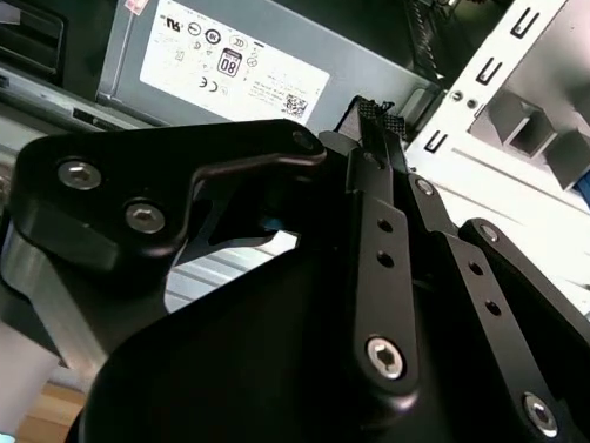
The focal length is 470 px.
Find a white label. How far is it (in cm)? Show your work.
Pixel: (200, 61)
Opposite edges: (149, 37), (310, 112)
Size in the image = sqrt((310 - 149)^2 + (112 - 37)^2) = 178 px
Real size: about 7.7 cm
Depth = focal length * real size / size in the image = 470 * 7.7 / 178 = 20.3 cm
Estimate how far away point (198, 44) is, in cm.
19.9
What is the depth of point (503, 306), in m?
0.086
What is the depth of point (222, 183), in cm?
9.4
